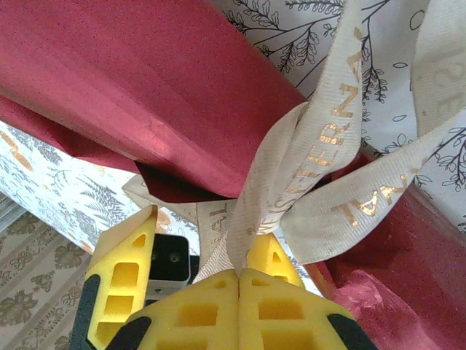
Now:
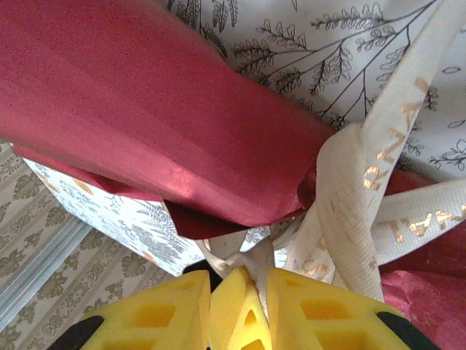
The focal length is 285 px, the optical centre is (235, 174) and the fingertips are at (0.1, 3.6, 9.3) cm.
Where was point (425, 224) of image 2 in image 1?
[373, 202]
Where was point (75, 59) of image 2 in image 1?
out of view
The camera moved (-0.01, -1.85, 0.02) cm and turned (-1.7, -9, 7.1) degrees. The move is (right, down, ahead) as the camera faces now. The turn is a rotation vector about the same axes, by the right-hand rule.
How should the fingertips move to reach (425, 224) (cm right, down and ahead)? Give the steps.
In image 1: (373, 202)
Lens distortion: small
Corrected for the turn = (373, 202) rotated by (1.7, 9, -7.1) degrees = (435, 174)
Parallax in y = 174 − 224 = -50 px
Pixels from centre = 174 − 174 = 0 px
Depth = (focal length × move down − pixels from centre × move ahead) ÷ parallax = (285 × (-1.85) − 0 × 0.02) ÷ (-50) = (-527.25 − 0) ÷ (-50) = -527.25 ÷ (-50) = 10.5 cm
Right of the camera = (x − centre x) × depth ÷ focal length = (425 − 235) × 10.5 ÷ 285 = 7.0 cm
Down from the camera = (y − centre y) × depth ÷ focal length = (224 − 174) × 10.5 ÷ 285 = 1.8 cm
Offset = (right, down, depth) − fingertips = (7.0, 1.8, 10.5) − (0.1, 3.6, 9.3) = (6.9, -1.8, 1.2) cm
Between the fingers? no
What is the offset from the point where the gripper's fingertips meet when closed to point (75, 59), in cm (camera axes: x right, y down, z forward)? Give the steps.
In image 1: out of view, so can't triangulate
Depth by eye ≈ 8.6 cm
Right of the camera = (x − centre x) × depth ÷ focal length = (75 − 235) × 8.6 ÷ 285 = -4.8 cm
Down from the camera = (y − centre y) × depth ÷ focal length = (59 − 174) × 8.6 ÷ 285 = -3.5 cm
Offset = (right, down, depth) − fingertips = (-4.8, -3.5, 8.6) − (0.1, 3.6, 9.3) = (-4.9, -7.1, -0.7) cm
Between the fingers? no
